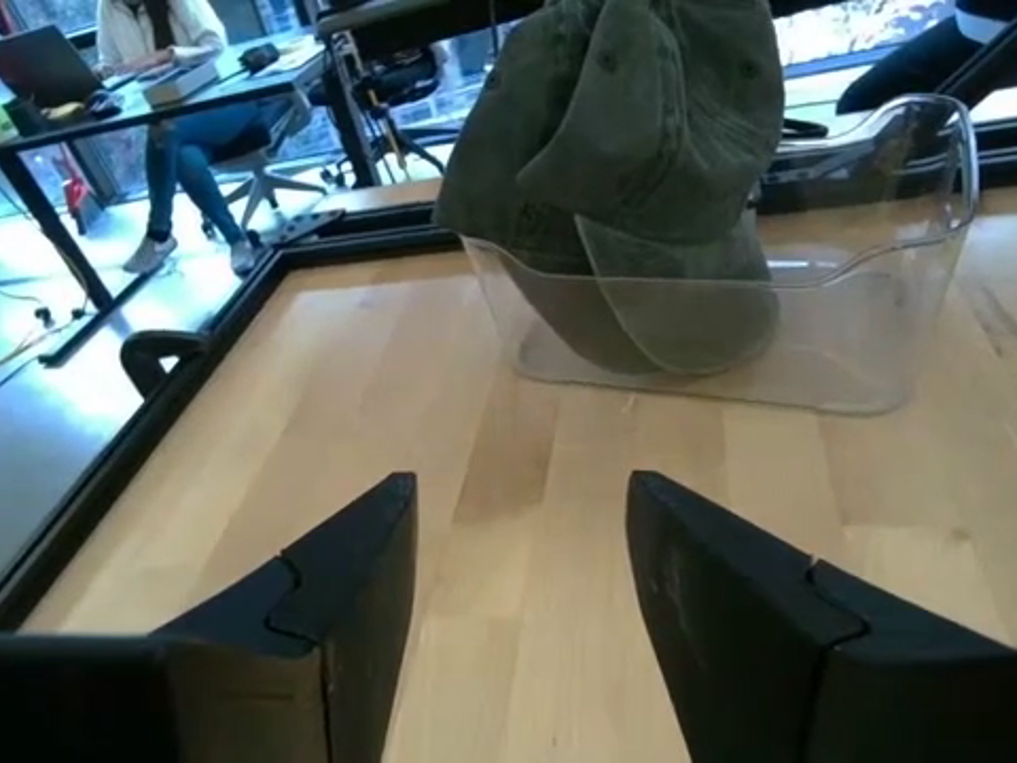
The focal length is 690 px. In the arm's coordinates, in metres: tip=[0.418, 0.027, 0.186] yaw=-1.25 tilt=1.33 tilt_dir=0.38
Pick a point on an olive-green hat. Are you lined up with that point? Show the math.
Olive-green hat: pixel (636, 130)
Going straight down, the gripper lands: below the picture
Offset right in the picture: about 0.068 m
Offset up in the picture: about 0.247 m
Picture right, in the arm's axes = (cos(yaw), sin(yaw)) = (cos(-1.25), sin(-1.25)) = (0.315, -0.949)
Picture up, in the arm's axes = (-sin(yaw), cos(yaw)) = (0.949, 0.315)
Move = offset right * picture right + offset up * picture up = 0.068 * (0.315, -0.949) + 0.247 * (0.949, 0.315) = (0.256, 0.013) m
Goal = tip + move = (0.418, 0.027) + (0.256, 0.013) = (0.674, 0.040) m
Length of the move = sqrt(0.256^2 + 0.013^2) = 0.256 m
Lined up (within 0.02 m)? 0.256 >= 0.02, so no
